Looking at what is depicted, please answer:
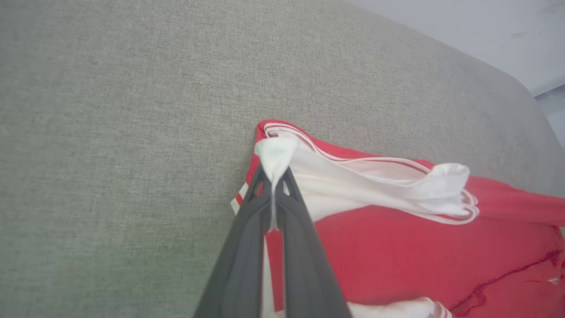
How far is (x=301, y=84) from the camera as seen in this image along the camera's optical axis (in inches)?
8.23

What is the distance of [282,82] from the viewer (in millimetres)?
202

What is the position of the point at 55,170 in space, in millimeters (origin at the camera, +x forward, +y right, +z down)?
(122, -135, 12)

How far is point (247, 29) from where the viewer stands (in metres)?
0.215

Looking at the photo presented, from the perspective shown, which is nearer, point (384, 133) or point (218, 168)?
point (218, 168)

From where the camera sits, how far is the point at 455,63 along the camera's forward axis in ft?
1.153

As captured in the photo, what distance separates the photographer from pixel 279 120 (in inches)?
7.33

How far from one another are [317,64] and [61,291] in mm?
258

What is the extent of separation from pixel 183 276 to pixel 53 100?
0.143 metres

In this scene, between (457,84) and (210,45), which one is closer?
(210,45)

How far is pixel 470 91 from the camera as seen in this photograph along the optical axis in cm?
32.5

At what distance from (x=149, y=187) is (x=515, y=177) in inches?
17.31

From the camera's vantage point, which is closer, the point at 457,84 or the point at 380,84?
the point at 380,84

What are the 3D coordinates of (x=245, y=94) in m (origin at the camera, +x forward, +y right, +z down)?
(0.184, -0.031, -0.048)

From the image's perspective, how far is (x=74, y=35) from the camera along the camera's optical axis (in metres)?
0.155

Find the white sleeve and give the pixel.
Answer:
(282,152)

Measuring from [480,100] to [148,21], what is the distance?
1.488ft

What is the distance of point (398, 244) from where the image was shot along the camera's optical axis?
0.623 feet
